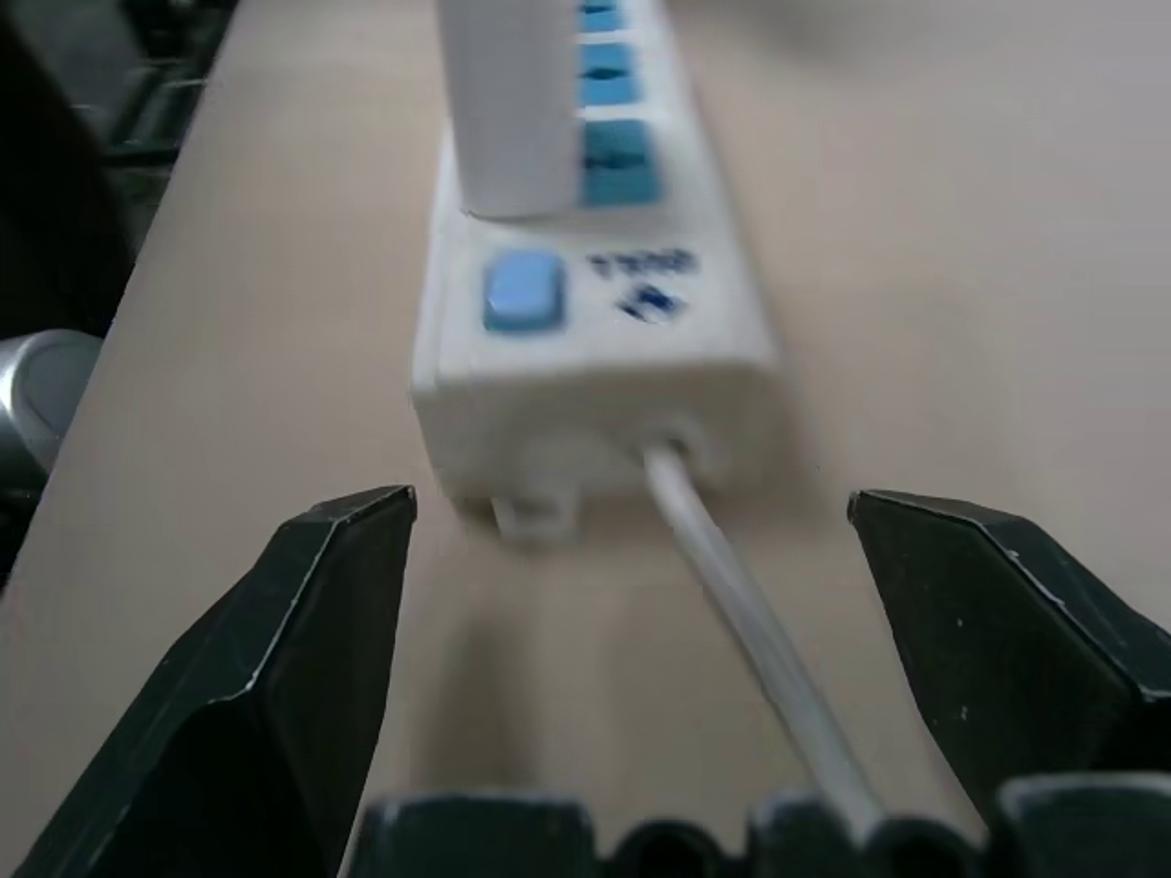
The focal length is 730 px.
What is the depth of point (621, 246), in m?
0.130
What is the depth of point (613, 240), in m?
0.131
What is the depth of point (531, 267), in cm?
12.2
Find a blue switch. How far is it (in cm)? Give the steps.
Location: (518, 288)
Edge pixels: (483, 290), (562, 290)
Size in the image = 562 - 483 = 79 px
Physical size ≈ 1.3 cm
Depth = focal length × physical size / size in the image = 730 × 1.3 / 79 = 12.0 cm
